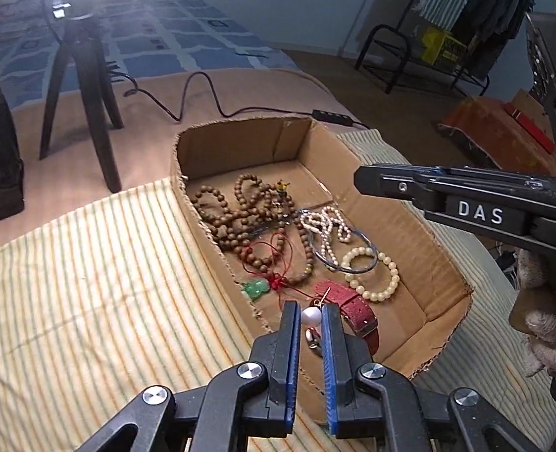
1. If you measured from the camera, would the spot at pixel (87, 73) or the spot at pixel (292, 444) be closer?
spot at pixel (292, 444)
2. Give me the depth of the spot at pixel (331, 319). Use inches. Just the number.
4.3
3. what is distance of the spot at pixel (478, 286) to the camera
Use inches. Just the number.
12.5
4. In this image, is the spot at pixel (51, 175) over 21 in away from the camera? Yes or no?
No.
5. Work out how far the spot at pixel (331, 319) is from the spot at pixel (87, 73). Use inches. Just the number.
11.0
